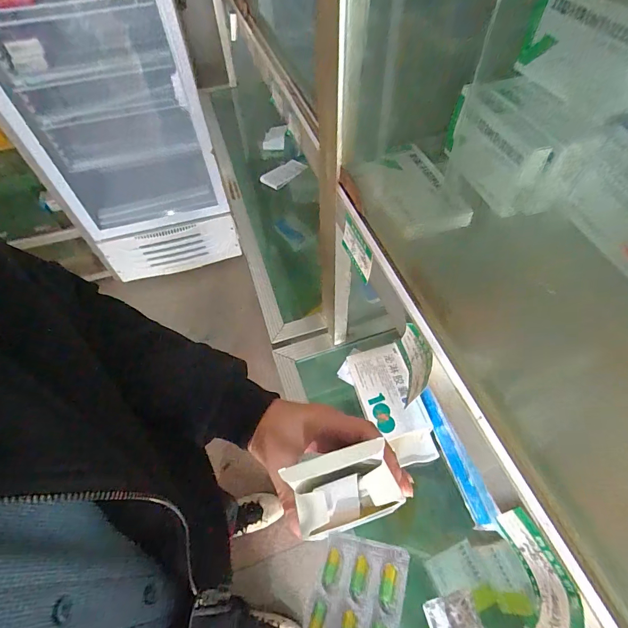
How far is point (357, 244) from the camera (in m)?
0.337
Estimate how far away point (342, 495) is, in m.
0.240
